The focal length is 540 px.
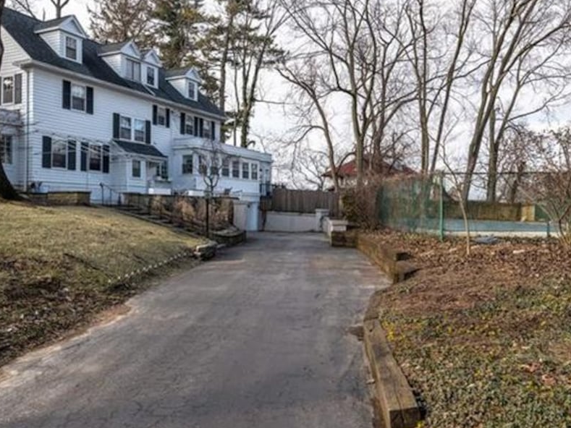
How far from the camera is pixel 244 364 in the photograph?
498 centimetres

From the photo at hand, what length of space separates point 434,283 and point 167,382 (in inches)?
174

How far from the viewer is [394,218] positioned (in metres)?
16.8

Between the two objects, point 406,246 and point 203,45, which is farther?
point 203,45

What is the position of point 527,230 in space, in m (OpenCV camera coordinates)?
(4.95, 0.35, 10.78)

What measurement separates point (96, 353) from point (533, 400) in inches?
156

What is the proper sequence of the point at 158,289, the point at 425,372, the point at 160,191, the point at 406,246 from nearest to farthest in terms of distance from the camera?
the point at 425,372, the point at 158,289, the point at 406,246, the point at 160,191

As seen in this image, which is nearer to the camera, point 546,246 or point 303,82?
point 546,246

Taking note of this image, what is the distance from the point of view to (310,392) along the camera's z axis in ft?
14.1

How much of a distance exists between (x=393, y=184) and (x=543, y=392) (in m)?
13.8

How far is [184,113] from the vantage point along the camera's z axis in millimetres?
30729

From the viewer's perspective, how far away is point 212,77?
3726 centimetres

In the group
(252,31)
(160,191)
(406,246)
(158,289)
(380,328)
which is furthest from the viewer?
(252,31)

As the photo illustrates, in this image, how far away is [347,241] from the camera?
17.9 m

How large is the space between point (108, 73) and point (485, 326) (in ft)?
81.6

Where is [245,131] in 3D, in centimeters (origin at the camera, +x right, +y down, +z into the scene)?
(-259, -557, 3679)

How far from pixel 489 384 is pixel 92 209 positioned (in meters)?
15.6

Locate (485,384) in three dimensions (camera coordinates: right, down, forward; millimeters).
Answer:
(1375, 1169, 3642)

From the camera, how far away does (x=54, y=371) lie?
4.81 m

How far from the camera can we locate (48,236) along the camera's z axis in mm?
10310

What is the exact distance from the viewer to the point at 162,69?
32535 millimetres

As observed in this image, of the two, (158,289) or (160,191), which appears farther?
(160,191)

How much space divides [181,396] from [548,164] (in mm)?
7173
